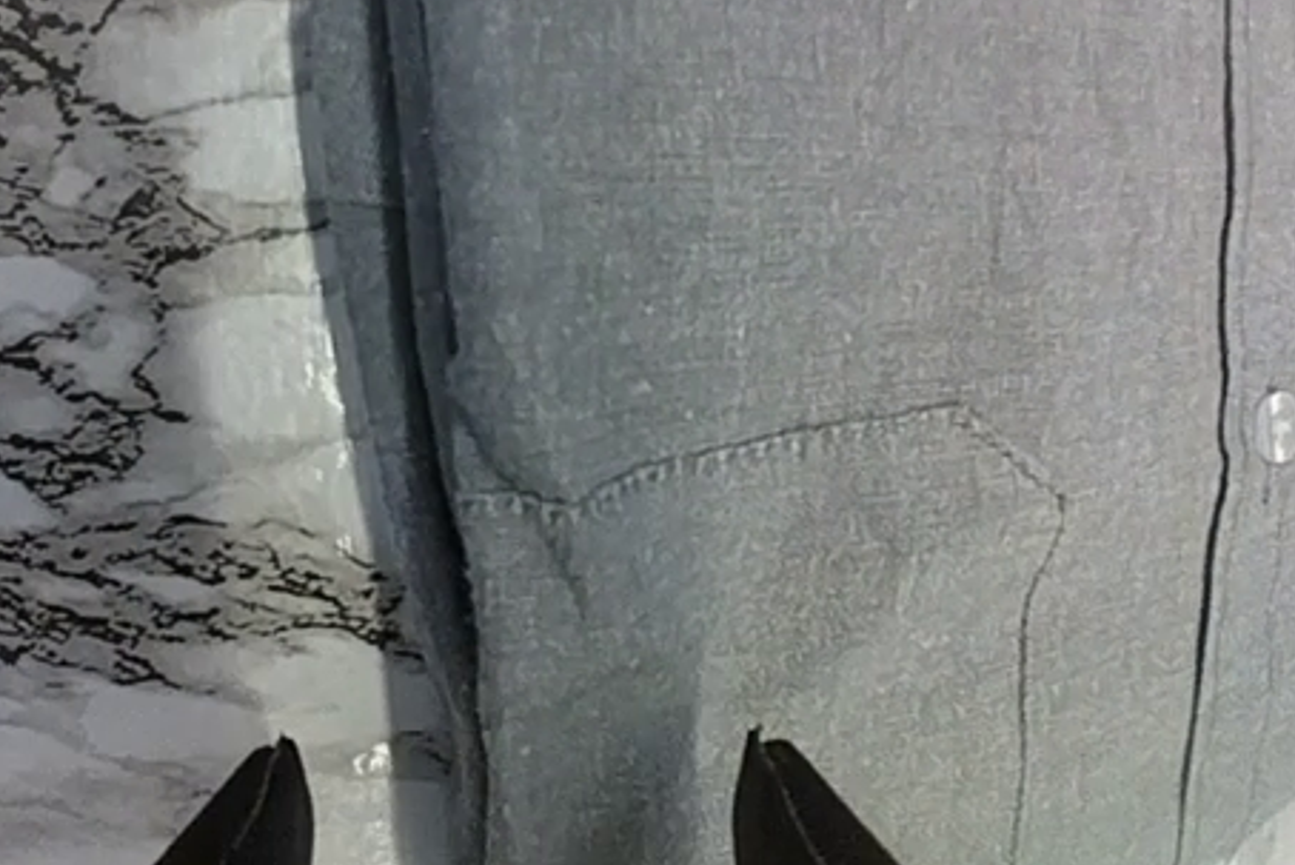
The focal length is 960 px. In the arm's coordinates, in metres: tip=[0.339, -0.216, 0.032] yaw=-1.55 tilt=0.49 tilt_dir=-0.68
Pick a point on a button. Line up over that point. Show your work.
Button: pixel (1279, 415)
Going straight down, the gripper lands at: (502, 762)
Gap right in the image ≈ 0.151 m
Gap up in the image ≈ 0.025 m
Image right, in the arm's axes = (cos(yaw), sin(yaw)) = (cos(-1.55), sin(-1.55)) = (0.021, -1.000)
Image up, in the arm's axes = (-sin(yaw), cos(yaw)) = (1.000, 0.021)
Move = gap right × image right + gap up × image up = 0.151 × (0.021, -1.000) + 0.025 × (1.000, 0.021) = (0.028, -0.150) m
Target = tip + move = (0.339, -0.216) + (0.028, -0.150) = (0.367, -0.366) m
Distance to move = √(0.028² + (-0.150)²) = 0.153 m
Lined up to begin with (within 0.02 m)? 0.153 ≥ 0.02, so no
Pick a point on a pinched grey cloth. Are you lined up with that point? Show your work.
Pinched grey cloth: pixel (891, 132)
Going straight down, the gripper lands at: (502, 762)
Gap right in the image ≈ 0.049 m
Gap up in the image ≈ 0.071 m
Image right, in the arm's axes = (cos(yaw), sin(yaw)) = (cos(-1.55), sin(-1.55)) = (0.021, -1.000)
Image up, in the arm's axes = (-sin(yaw), cos(yaw)) = (1.000, 0.021)
Move = gap right × image right + gap up × image up = 0.049 × (0.021, -1.000) + 0.071 × (1.000, 0.021) = (0.072, -0.048) m
Target = tip + move = (0.339, -0.216) + (0.072, -0.048) = (0.411, -0.264) m
Distance to move = √(0.072² + (-0.048)²) = 0.087 m
Lined up (within 0.02 m)? 0.087 ≥ 0.02, so no
